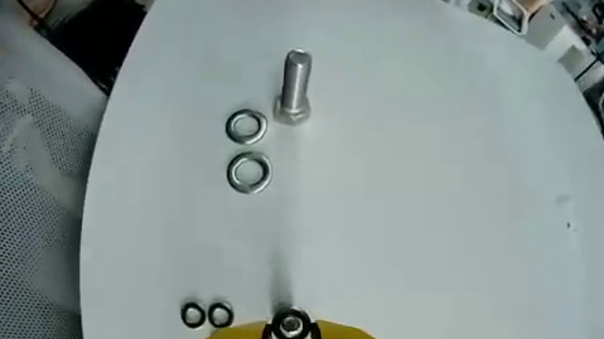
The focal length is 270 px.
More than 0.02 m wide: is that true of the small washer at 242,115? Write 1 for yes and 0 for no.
1
